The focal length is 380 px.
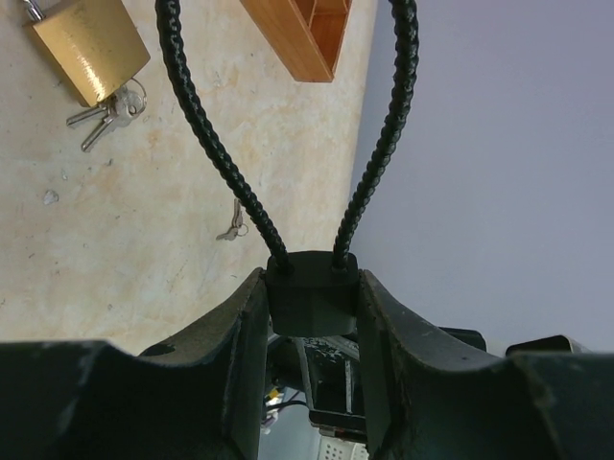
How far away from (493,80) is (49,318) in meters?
0.750

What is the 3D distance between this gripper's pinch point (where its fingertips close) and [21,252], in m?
0.167

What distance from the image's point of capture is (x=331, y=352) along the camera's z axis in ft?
0.594

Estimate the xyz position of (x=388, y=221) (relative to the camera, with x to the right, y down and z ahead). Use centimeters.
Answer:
(15.6, -1.8, 77.1)

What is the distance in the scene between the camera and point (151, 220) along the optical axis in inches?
11.17

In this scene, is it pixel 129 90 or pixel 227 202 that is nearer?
pixel 129 90

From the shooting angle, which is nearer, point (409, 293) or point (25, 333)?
point (25, 333)

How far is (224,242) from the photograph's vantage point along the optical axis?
0.380 m

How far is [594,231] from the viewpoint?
2.100 feet

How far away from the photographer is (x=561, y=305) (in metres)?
0.667

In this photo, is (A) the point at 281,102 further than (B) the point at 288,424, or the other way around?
(B) the point at 288,424

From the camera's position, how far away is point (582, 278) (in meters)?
0.652

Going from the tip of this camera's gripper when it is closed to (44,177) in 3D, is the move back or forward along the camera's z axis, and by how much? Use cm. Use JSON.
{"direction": "forward", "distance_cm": 5.6}

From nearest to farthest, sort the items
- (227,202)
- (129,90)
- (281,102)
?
(129,90)
(227,202)
(281,102)

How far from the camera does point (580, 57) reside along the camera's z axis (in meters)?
0.633

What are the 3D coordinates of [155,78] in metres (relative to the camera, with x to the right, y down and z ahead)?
(-0.110, -0.108, 0.263)

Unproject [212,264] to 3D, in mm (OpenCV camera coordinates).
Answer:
(-98, 34, 368)

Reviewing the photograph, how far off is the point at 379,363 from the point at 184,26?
0.287 m

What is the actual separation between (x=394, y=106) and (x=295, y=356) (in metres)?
0.480

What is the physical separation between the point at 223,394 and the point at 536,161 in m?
0.746

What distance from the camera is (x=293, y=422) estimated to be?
2.251 ft

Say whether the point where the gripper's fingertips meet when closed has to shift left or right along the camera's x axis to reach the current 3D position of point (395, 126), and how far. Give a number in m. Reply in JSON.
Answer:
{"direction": "right", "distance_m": 0.021}

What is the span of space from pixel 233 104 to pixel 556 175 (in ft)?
1.940

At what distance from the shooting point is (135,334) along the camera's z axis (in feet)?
0.954

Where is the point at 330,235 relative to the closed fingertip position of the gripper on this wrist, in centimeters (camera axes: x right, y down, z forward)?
(3.3, -1.1, 54.5)

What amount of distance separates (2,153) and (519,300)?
2.495 feet

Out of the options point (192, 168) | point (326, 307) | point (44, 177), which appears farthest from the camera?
point (192, 168)
